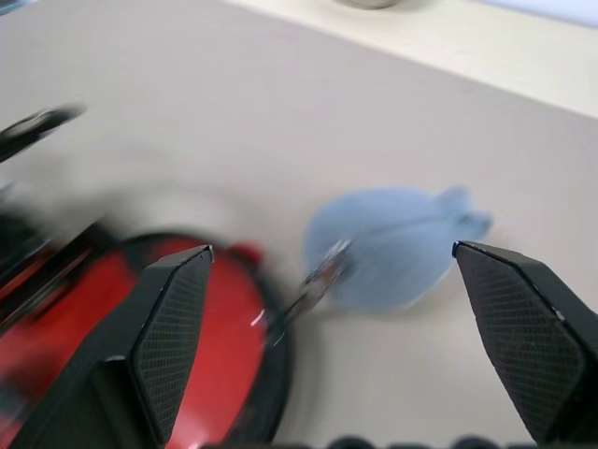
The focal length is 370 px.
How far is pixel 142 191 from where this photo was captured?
0.968ft

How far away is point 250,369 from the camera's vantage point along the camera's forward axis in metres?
0.196

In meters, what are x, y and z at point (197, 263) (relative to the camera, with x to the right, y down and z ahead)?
(-0.025, 0.010, 0.094)

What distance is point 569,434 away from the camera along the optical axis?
6.4cm

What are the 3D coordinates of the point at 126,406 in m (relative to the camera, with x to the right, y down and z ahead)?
(-0.029, 0.031, 0.062)

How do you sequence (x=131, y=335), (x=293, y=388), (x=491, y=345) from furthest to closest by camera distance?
(x=293, y=388), (x=491, y=345), (x=131, y=335)

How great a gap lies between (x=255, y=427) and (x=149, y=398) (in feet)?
0.455

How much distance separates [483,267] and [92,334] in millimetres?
88

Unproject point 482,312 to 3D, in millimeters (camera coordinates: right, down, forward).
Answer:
(47, 22, 92)

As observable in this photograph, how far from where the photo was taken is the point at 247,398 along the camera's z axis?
0.620 ft

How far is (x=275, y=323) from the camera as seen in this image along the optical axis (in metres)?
0.211

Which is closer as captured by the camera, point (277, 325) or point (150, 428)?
point (150, 428)

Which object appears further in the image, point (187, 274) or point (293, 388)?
point (293, 388)

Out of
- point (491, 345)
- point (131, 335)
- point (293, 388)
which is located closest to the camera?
point (131, 335)

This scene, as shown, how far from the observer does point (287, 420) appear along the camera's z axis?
19.7 centimetres

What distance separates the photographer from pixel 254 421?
18.4cm

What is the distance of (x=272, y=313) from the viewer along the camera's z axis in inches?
8.40

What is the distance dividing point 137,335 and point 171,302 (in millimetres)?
12

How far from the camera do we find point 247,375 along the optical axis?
194mm

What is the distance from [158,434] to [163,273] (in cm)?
3.1

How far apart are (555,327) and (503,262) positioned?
0.020 meters
